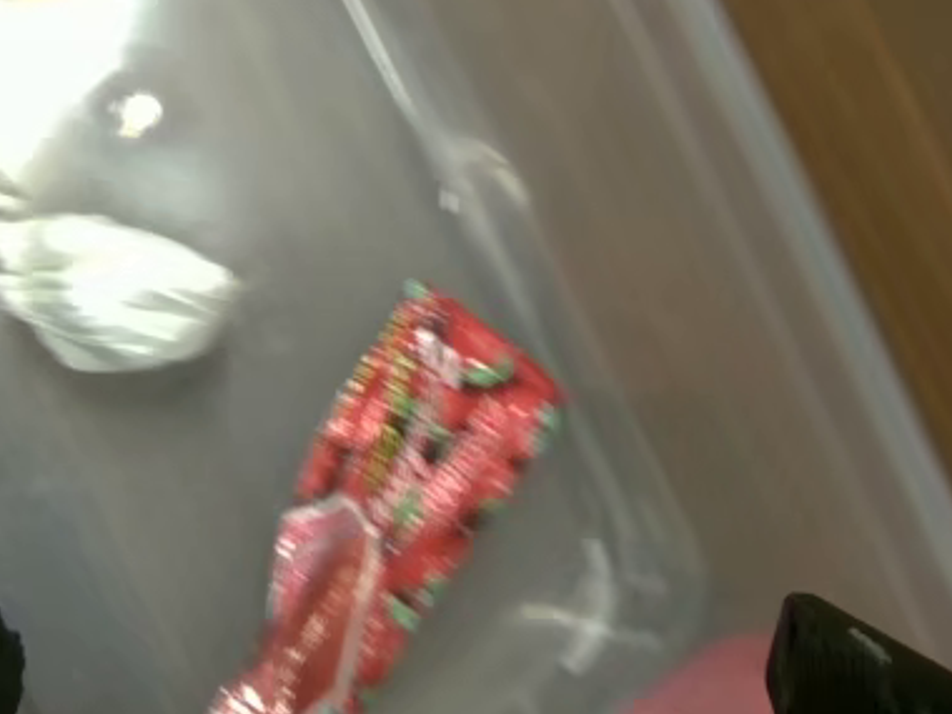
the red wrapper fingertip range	13.3 cm
